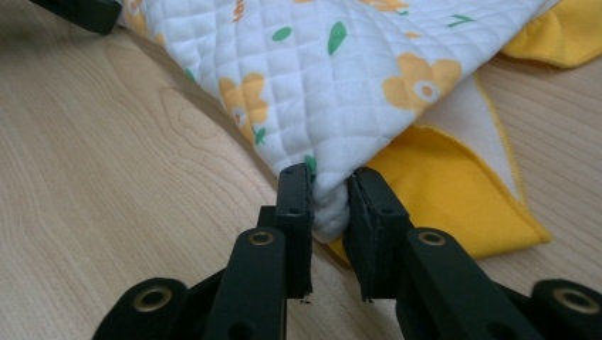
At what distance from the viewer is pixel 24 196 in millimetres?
135

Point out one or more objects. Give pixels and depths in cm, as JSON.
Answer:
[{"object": "orange cuff", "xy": [446, 191], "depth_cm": 9.7}, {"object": "garment", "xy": [334, 78], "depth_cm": 9.2}]

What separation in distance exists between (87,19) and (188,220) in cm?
13.9

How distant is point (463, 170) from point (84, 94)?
0.184 meters

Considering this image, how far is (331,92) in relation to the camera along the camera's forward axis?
3.59 inches

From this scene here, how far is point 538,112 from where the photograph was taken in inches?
5.25

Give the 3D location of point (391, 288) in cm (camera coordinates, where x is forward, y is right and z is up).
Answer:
(7.4, 2.2, -2.8)

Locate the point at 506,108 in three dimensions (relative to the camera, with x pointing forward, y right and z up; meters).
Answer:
(0.136, 0.091, 0.027)

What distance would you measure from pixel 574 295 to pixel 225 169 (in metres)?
0.115

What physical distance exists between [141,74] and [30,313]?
11.8 cm

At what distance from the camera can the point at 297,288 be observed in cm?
7.5

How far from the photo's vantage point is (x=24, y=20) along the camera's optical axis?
0.200 metres

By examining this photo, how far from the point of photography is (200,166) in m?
0.135

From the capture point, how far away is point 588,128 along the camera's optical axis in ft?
0.418

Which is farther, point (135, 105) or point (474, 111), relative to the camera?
point (135, 105)

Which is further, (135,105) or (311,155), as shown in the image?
(135,105)

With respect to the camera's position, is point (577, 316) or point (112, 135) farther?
point (112, 135)

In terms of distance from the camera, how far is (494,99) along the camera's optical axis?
5.46 inches
